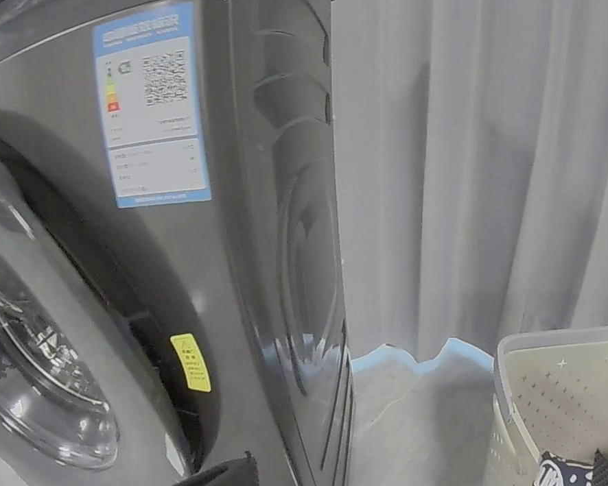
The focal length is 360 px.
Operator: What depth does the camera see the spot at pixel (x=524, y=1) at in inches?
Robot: Roughly 21 in.
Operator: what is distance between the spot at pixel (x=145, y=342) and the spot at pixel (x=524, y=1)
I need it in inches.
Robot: Roughly 32 in.
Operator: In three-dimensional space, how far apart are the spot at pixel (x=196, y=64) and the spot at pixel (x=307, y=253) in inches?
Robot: Roughly 10 in.
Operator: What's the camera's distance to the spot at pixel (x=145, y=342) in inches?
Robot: Roughly 11 in.
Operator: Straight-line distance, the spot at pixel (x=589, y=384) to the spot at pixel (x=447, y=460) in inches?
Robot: Roughly 13 in.
